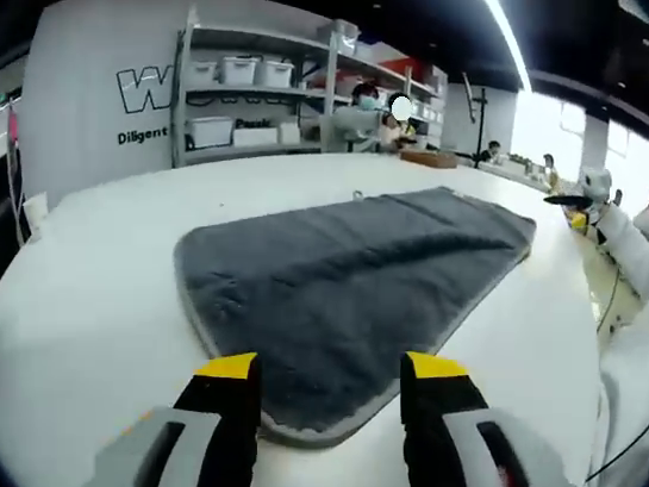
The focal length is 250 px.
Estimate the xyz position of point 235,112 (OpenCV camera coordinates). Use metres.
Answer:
(-0.975, -1.421, 2.363)

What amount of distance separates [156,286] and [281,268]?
0.439 feet

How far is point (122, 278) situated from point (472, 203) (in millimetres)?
703

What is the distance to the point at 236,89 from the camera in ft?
5.817

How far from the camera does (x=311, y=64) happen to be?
263.5cm

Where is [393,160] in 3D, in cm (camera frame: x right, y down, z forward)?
(37.3, -45.3, 128.6)

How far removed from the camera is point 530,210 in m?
0.652

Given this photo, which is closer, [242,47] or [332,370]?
[332,370]

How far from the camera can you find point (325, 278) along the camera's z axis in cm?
23.7

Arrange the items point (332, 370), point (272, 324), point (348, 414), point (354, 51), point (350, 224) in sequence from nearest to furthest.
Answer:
point (348, 414), point (332, 370), point (272, 324), point (350, 224), point (354, 51)

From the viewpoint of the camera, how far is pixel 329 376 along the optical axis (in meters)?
0.140

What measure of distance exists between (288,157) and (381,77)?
313.3cm

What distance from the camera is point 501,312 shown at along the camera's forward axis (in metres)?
0.206

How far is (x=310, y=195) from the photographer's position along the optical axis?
519mm

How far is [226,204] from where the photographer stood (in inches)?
17.61

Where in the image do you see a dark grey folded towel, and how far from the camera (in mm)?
(349, 275), 244 mm

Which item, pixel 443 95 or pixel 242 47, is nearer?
pixel 242 47

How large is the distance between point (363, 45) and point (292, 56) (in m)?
0.895

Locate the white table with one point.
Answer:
[86,304]
